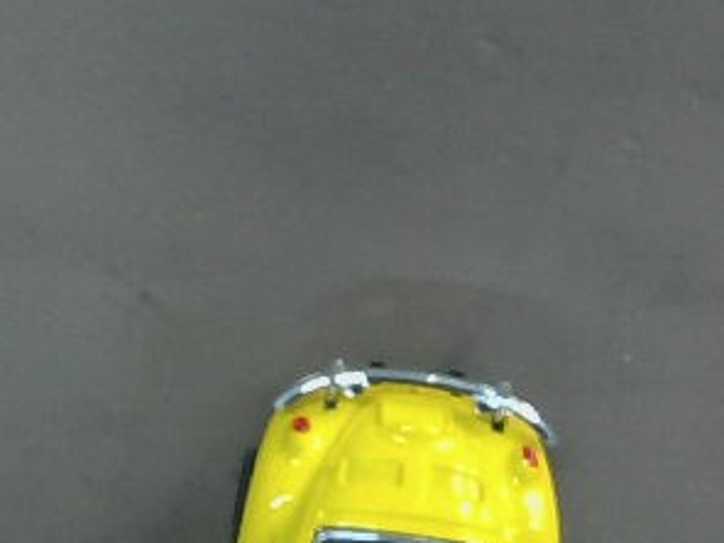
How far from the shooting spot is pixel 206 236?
17.4cm

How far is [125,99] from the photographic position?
0.171 m

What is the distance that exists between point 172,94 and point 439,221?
0.045 metres

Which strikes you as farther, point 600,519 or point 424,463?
point 600,519

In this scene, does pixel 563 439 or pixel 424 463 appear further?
pixel 563 439

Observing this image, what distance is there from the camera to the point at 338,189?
6.82 inches

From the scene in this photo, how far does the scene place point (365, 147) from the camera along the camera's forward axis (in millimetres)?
172

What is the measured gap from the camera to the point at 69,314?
175 millimetres

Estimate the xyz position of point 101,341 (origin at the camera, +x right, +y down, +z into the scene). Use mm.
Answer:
(-41, 11, 176)

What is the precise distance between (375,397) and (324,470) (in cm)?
1.4

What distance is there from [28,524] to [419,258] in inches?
3.02

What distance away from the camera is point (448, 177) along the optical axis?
17.3 cm

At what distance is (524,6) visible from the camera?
17.0cm

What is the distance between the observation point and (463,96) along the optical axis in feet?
0.563

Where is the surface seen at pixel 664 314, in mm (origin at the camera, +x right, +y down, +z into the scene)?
(46, 7, 177)

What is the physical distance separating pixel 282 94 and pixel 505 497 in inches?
2.66

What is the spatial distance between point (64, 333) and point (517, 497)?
2.90 inches

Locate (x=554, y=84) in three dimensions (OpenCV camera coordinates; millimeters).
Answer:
(28, -28, 172)

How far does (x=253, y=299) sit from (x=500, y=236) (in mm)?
39

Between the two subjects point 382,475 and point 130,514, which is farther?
point 130,514

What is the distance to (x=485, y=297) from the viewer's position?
6.93 inches
